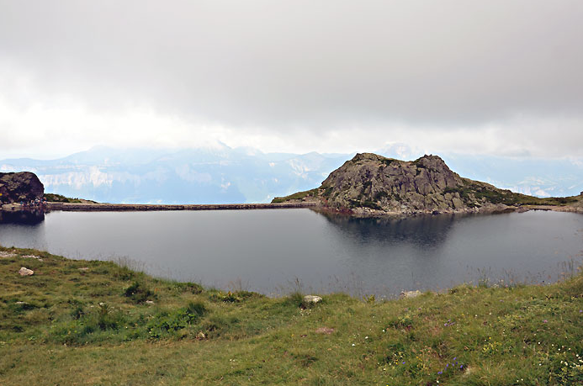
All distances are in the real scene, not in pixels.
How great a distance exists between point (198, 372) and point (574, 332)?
1269cm

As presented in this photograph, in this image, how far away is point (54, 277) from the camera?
88.8ft

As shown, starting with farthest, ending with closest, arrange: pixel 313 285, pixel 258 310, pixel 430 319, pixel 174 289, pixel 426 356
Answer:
1. pixel 313 285
2. pixel 174 289
3. pixel 258 310
4. pixel 430 319
5. pixel 426 356

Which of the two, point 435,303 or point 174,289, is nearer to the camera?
point 435,303

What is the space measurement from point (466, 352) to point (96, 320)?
19.3 meters

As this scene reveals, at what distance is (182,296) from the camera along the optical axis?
2577 cm

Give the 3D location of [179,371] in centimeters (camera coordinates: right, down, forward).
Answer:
(-455, 734, 1213)

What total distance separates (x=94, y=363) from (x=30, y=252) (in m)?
30.5

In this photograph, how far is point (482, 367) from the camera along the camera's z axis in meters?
7.68

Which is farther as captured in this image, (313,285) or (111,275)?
(313,285)

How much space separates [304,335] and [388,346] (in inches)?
175

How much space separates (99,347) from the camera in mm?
15169

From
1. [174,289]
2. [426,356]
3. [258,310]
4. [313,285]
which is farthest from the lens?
[313,285]

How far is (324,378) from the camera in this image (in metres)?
9.82

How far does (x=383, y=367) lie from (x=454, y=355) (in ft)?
7.60

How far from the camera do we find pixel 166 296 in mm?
25403

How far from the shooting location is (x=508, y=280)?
2973 centimetres

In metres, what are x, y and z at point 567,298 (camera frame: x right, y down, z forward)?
(10.17, 3.93, 10.35)

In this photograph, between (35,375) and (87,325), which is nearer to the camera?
(35,375)

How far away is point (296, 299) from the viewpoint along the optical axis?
21.3 meters

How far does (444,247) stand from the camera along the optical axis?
5582cm

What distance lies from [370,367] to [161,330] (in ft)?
41.2

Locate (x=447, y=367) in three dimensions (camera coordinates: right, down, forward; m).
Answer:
(4.66, 5.22, 8.54)
